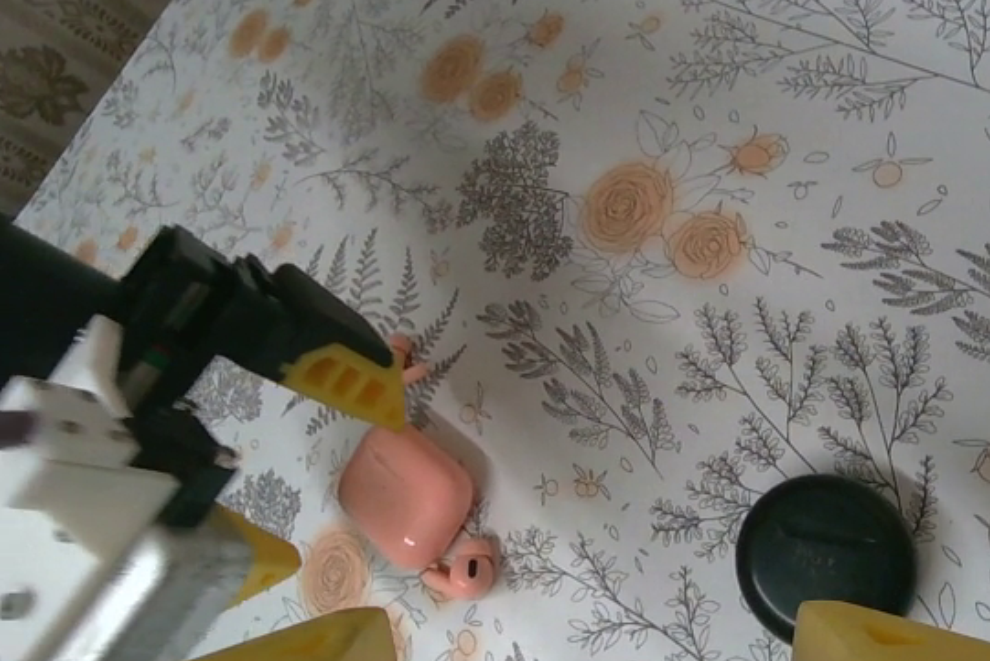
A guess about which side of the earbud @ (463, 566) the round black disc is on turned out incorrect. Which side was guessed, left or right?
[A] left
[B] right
[A]
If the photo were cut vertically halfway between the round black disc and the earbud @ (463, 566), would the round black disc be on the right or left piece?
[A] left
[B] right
[B]
